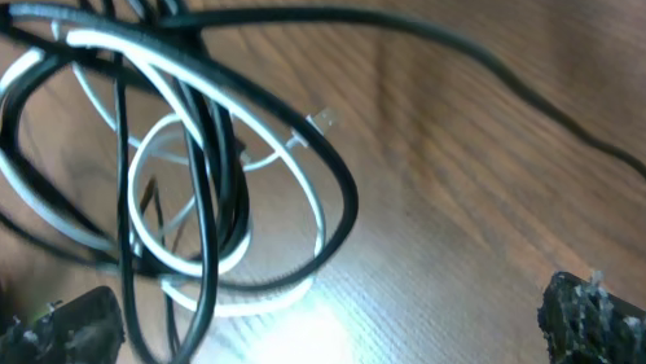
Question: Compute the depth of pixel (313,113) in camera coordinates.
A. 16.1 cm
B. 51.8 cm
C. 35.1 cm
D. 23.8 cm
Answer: C

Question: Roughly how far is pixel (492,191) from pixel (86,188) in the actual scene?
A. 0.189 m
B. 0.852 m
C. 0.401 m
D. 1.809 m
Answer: C

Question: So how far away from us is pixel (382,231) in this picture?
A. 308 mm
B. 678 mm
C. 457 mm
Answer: A

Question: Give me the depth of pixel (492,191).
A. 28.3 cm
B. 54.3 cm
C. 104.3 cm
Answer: A

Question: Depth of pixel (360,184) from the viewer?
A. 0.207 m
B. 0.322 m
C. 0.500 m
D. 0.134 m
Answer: B

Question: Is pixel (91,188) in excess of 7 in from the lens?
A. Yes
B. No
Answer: A

